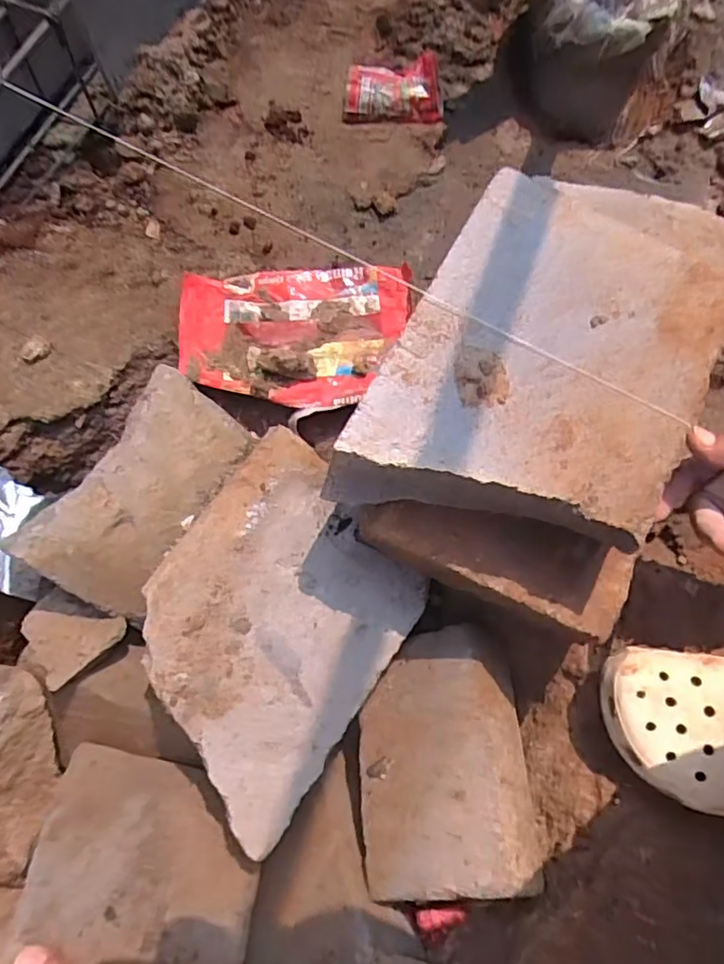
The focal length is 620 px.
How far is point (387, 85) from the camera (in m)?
0.639
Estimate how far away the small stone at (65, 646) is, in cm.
51.5
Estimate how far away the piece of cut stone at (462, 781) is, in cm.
53.1
